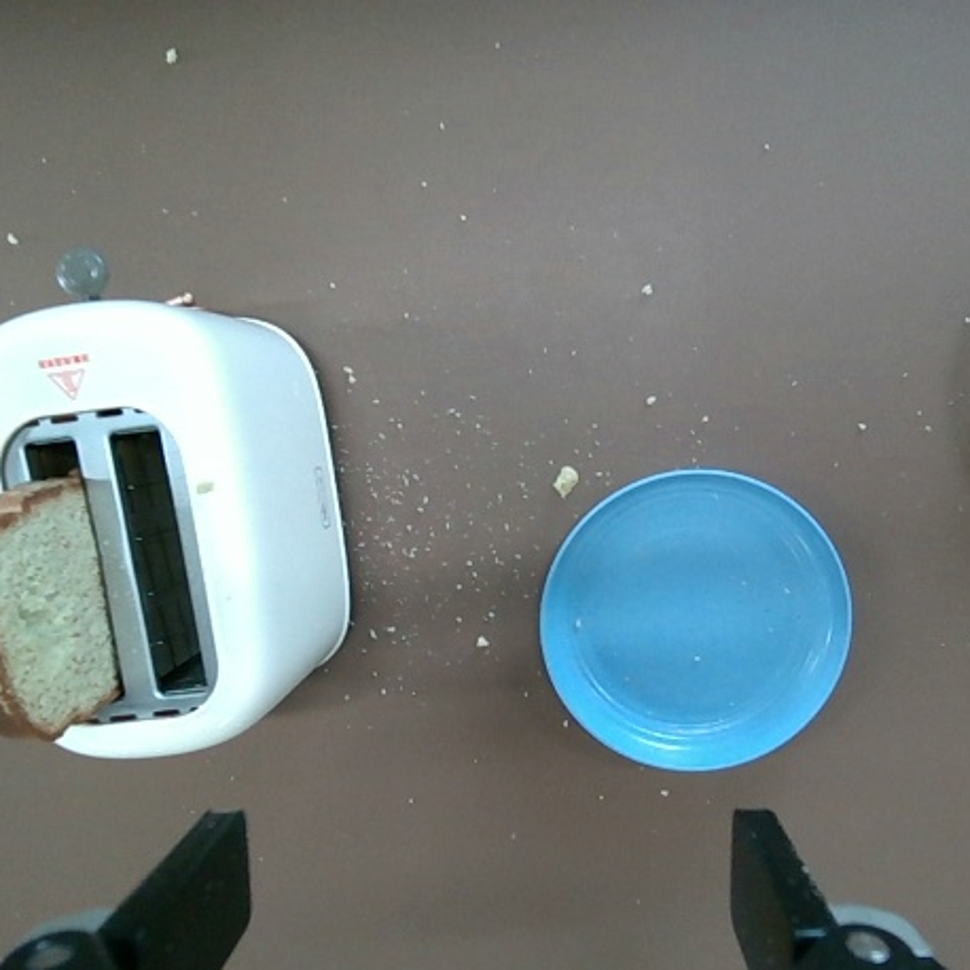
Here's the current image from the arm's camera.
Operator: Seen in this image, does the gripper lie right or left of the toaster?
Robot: right
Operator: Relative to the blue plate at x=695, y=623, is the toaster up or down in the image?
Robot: up
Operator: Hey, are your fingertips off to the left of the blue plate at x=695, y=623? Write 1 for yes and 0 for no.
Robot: 1
